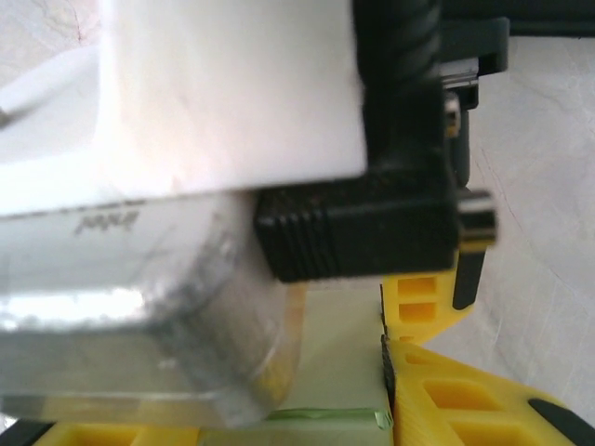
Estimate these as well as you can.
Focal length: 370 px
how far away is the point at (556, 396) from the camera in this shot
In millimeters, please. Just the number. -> 207
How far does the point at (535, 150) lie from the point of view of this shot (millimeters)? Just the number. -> 223
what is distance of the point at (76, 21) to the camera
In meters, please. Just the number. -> 0.269
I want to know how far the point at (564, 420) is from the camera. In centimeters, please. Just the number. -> 5.7
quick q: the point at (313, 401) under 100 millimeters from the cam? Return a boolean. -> True
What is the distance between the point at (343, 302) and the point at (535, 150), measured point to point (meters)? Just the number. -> 0.173
